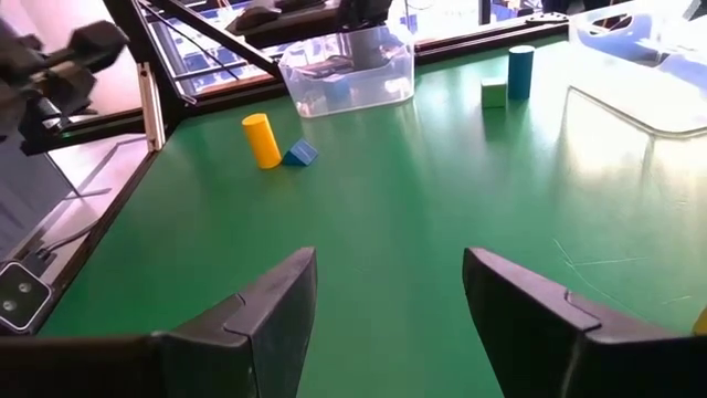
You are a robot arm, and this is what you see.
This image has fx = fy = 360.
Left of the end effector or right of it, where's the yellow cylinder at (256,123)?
left
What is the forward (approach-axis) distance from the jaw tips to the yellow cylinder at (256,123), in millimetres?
roughly 325 mm
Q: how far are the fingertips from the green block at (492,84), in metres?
roughly 0.428 m
